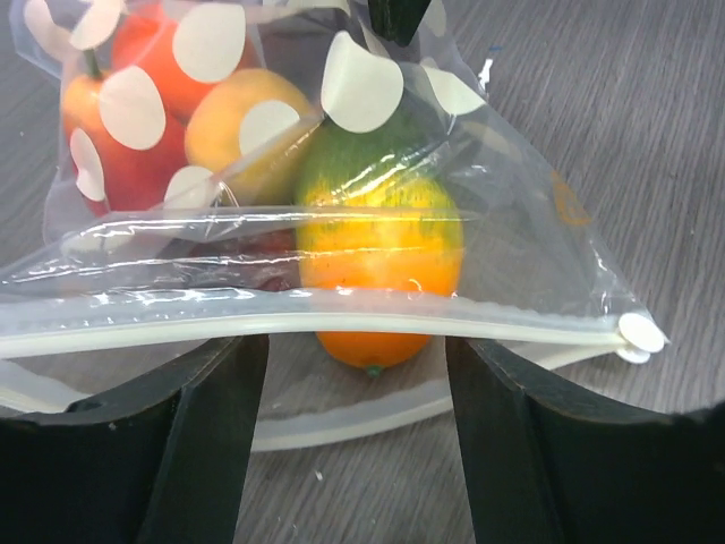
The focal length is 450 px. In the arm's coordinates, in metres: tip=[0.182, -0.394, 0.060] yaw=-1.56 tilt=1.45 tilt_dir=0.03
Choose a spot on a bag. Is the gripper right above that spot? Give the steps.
Bag: at (290, 175)
Where the gripper would land: (356, 324)
Error right in the image ~ -0.018 m
Error up in the image ~ 0.043 m
Image right, in the arm's axes = (cos(yaw), sin(yaw)) = (cos(-1.56), sin(-1.56)) = (0.011, -1.000)
Image up, in the arm's axes = (-sin(yaw), cos(yaw)) = (1.000, 0.011)
Move = error right * image right + error up * image up = -0.018 * (0.011, -1.000) + 0.043 * (1.000, 0.011) = (0.043, 0.018) m
Goal = tip + move = (0.182, -0.394) + (0.043, 0.018) = (0.225, -0.376) m
Distance to move = sqrt(0.043**2 + 0.018**2) = 0.047 m
Lined up (within 0.02 m)? 0.047 >= 0.02, so no
